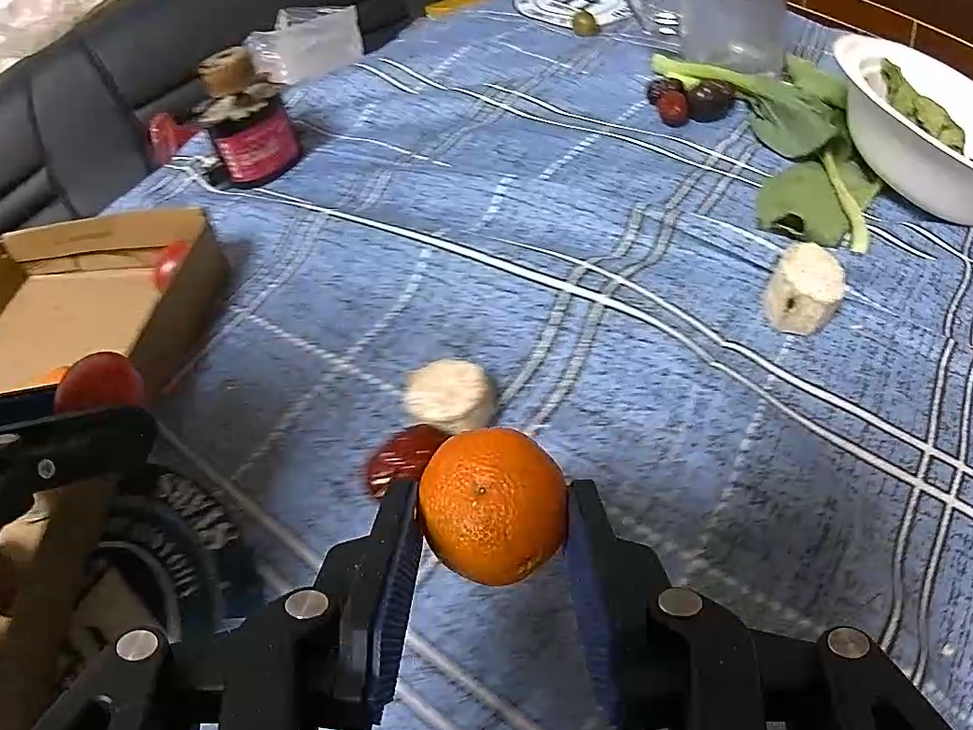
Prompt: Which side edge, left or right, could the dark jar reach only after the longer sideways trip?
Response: Right

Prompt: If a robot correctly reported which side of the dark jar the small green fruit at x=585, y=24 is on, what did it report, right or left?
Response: Right

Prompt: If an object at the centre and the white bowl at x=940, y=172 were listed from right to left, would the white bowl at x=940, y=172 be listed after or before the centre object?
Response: Before

